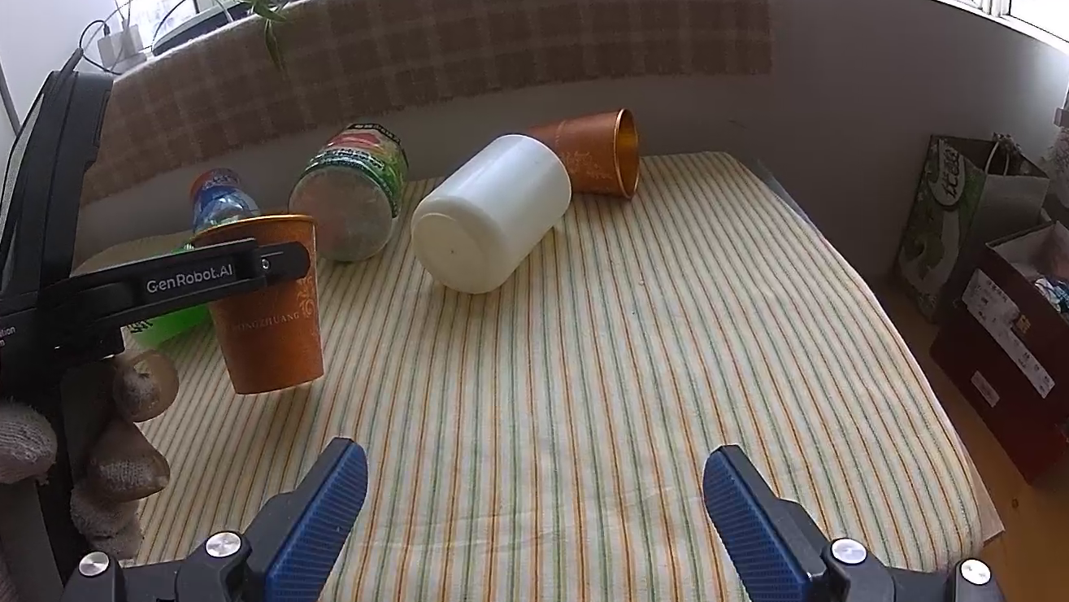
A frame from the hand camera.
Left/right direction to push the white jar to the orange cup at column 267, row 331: left.
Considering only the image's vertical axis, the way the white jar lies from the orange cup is up.
